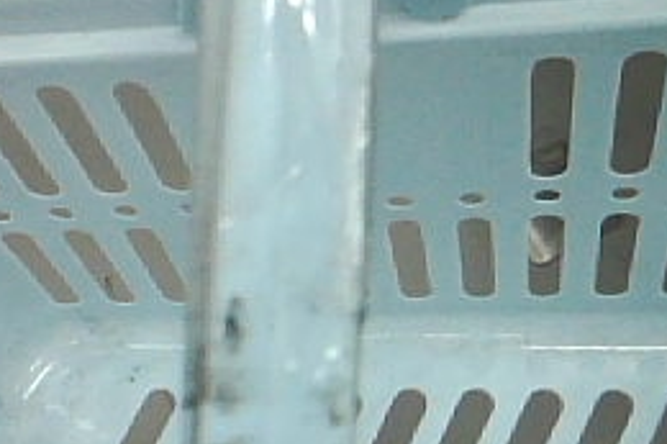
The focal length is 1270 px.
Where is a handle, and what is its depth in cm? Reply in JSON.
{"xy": [280, 155], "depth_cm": 9.8}
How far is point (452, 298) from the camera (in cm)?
33.6
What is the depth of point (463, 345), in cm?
34.5
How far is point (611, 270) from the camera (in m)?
0.332
